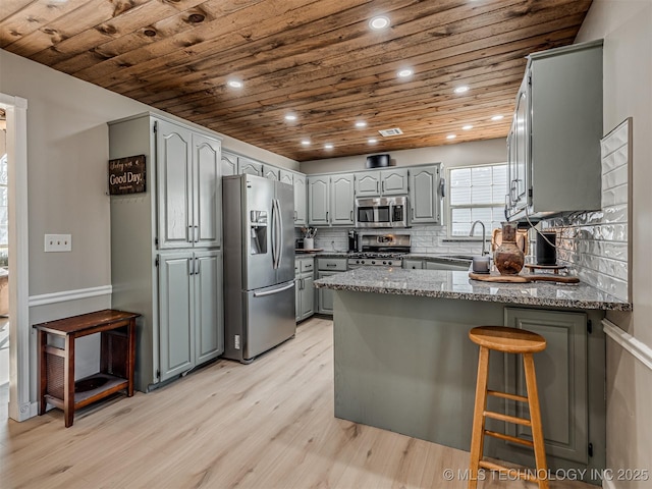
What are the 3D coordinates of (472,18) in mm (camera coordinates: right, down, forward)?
(857, -1322, 2039)

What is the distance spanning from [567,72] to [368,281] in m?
1.55

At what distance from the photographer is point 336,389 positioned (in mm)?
2352

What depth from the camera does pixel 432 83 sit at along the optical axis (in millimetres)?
2912

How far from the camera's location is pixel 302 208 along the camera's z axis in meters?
5.48

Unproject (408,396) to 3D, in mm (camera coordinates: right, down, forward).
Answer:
(500, 929, 2123)

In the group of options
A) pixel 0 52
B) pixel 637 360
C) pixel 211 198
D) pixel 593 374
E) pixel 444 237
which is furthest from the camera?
pixel 444 237

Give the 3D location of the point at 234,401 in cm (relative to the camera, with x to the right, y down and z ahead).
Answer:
(-68, 118, 261)

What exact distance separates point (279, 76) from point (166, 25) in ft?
3.00

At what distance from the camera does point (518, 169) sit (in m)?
2.49

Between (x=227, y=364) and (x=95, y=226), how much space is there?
1.69 meters

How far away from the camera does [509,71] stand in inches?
107

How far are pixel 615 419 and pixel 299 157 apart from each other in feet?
16.5

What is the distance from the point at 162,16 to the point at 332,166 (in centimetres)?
395

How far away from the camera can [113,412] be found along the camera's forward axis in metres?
2.46

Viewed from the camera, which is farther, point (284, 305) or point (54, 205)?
point (284, 305)

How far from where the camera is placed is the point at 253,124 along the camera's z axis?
4012 millimetres

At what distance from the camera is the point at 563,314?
5.68 feet

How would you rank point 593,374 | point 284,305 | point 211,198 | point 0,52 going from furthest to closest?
1. point 284,305
2. point 211,198
3. point 0,52
4. point 593,374

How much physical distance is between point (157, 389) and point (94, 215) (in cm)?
150

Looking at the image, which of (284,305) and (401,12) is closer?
(401,12)

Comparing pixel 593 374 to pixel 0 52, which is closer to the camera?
pixel 593 374

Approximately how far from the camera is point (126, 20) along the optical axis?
6.66ft
